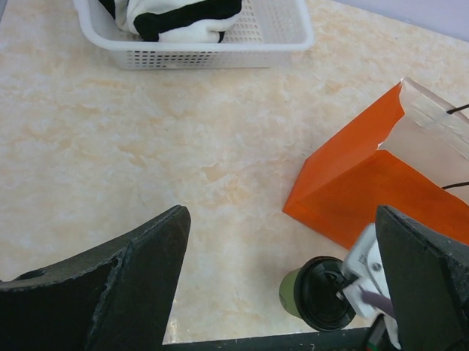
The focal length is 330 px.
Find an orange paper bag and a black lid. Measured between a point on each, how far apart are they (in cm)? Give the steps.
Orange paper bag: at (410, 149), depth ≈ 43.2 cm
Black lid: at (326, 311), depth ≈ 38.8 cm
Offset in the image plane ≈ 23.0 cm
Depth offset = 43.2 − 38.8 = 4.4 cm
Straight-line distance = √(offset in the image plane² + depth offset²) = √(23.0² + 4.4²) = 23.4 cm
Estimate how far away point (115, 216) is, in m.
0.45
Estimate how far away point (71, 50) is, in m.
0.50
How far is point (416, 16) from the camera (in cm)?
83.0
